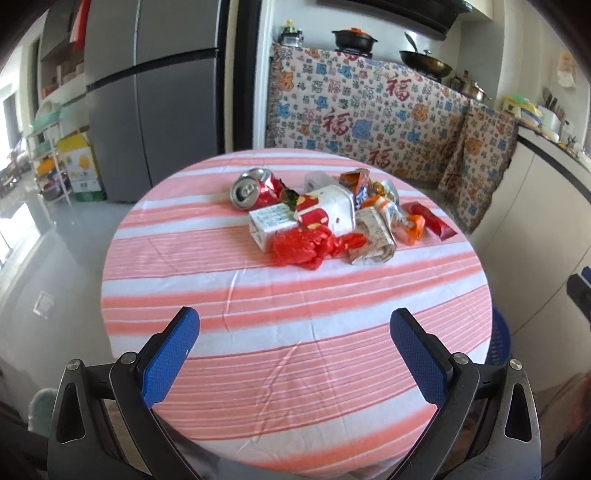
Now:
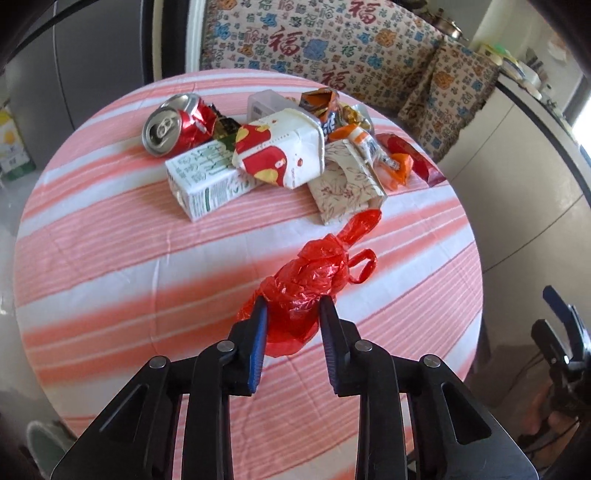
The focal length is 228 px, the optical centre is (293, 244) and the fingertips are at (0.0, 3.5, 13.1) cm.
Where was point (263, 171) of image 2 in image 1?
[313, 224]
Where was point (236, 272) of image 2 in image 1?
[289, 286]
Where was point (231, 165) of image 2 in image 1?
[293, 218]
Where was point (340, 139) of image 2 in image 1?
[368, 206]
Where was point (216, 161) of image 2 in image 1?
[283, 216]
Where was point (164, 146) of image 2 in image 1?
[247, 202]
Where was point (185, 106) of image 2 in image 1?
[261, 178]
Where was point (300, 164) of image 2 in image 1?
[337, 222]
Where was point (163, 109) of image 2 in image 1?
[245, 178]
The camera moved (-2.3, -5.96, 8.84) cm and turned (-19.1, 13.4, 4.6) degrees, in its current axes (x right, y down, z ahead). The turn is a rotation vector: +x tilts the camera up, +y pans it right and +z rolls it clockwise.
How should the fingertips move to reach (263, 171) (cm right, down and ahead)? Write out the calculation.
In image 1: (313, 224)
Lens distortion: too large to triangulate
Estimated depth: about 18.1 cm
Right of the camera: about -2.4 cm
Down from the camera: about -6.0 cm
Offset = (right, down, depth) - fingertips = (-2.4, -6.0, 18.1) - (0.0, 3.5, 13.1) = (-2.4, -9.5, 5.0) cm
Between the fingers? no
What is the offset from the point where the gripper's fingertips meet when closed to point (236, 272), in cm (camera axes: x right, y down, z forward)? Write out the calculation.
In image 1: (289, 286)
Lens distortion: small
Without the rotation = (289, 286) rotated by (19.1, -13.4, -4.6) degrees = (235, 212)
Disparity in y = 212 - 272 = -60 px
Pixels from centre = 212 - 244 = -32 px
Depth = (focal length * move down - pixels from centre * move ahead) / disparity = (228 * (-5.96) - (-32) * 8.84) / (-60) = (-1358.88 - (-282.88)) / (-60) = -1076 / (-60) = 17.9 cm
Right of the camera = (x - centre x) * depth / focal length = (236 - 293) * 17.9 / 228 = -4.5 cm
Down from the camera = (y - centre y) * depth / focal length = (272 - 244) * 17.9 / 228 = 2.2 cm
Offset = (right, down, depth) - fingertips = (-4.5, 2.2, 17.9) - (0.0, 3.5, 13.1) = (-4.5, -1.3, 4.8) cm
Between the fingers? no
